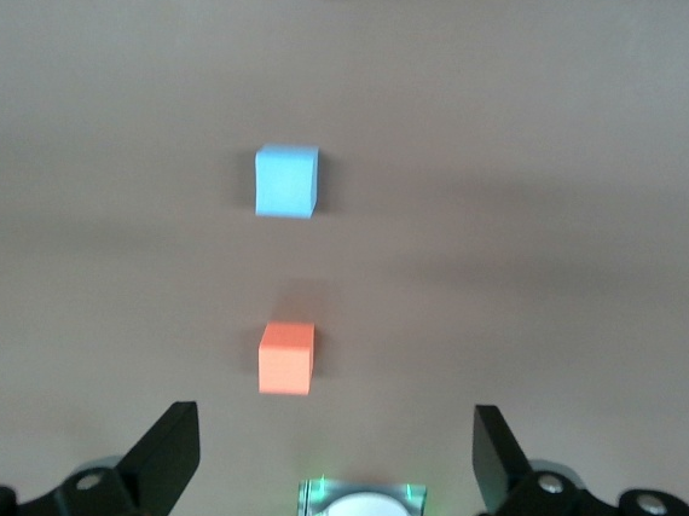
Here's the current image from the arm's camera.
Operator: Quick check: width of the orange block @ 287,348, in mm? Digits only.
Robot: 63
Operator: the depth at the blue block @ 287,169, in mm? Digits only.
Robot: 475
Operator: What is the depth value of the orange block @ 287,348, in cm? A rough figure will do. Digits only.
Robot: 56
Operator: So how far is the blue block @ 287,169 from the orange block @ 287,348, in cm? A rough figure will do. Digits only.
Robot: 22
